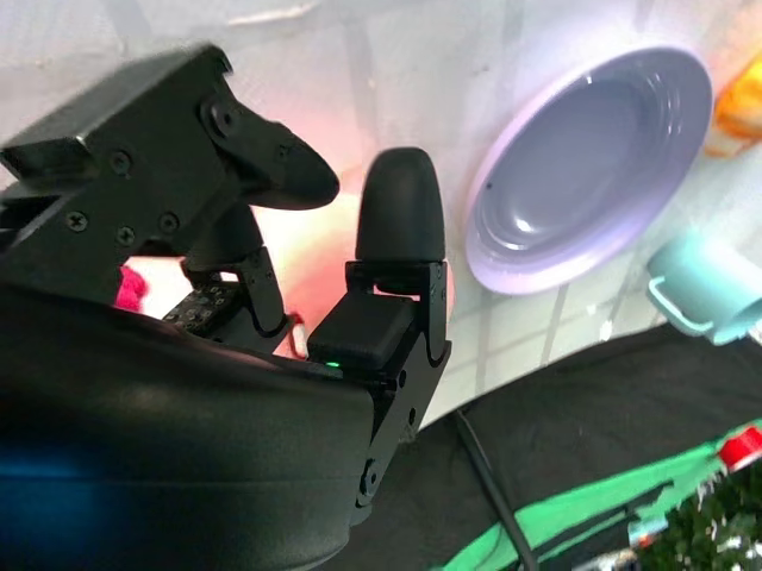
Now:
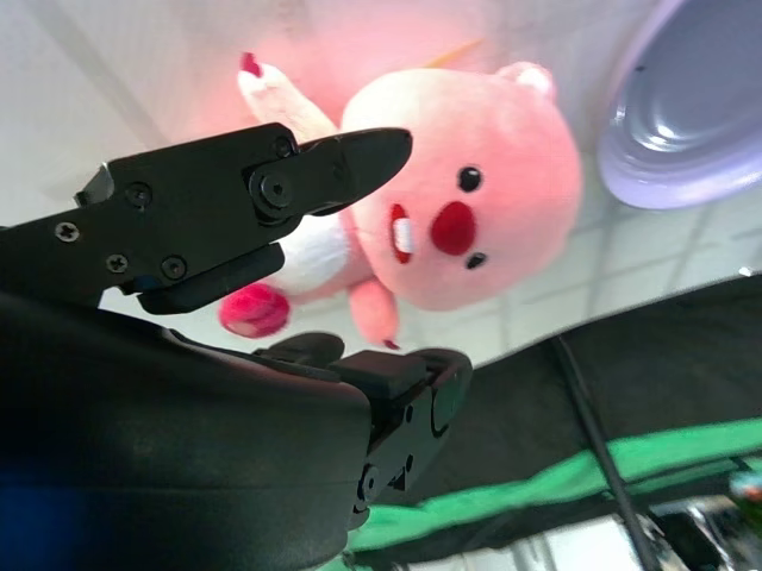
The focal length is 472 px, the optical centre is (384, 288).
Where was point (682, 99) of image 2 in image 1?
[527, 206]
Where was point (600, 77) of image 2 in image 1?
[462, 191]
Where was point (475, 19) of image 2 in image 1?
[355, 149]
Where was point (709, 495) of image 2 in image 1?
[613, 551]
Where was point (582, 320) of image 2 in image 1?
[476, 394]
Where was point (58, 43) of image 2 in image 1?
out of view
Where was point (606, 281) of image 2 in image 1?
[491, 358]
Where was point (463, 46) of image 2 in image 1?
[347, 170]
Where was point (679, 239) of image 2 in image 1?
[545, 317]
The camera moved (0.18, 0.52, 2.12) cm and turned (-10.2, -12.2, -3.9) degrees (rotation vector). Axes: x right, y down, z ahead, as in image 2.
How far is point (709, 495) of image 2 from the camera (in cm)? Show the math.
In image 1: (613, 551)
Lens distortion: small
Without the rotation = (613, 551) rotated by (10.2, 12.2, 3.9) degrees = (708, 494)
Shift in x = 708 - 709 = -1 px, too small to triangulate
Estimated depth ≈ 117.8 cm
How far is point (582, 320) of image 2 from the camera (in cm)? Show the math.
In image 1: (476, 394)
Lens distortion: small
Without the rotation = (476, 394) rotated by (10.2, 12.2, 3.9) degrees = (578, 322)
Shift in x = 578 - 582 = -4 px, too small to triangulate
Estimated depth ≈ 50.6 cm
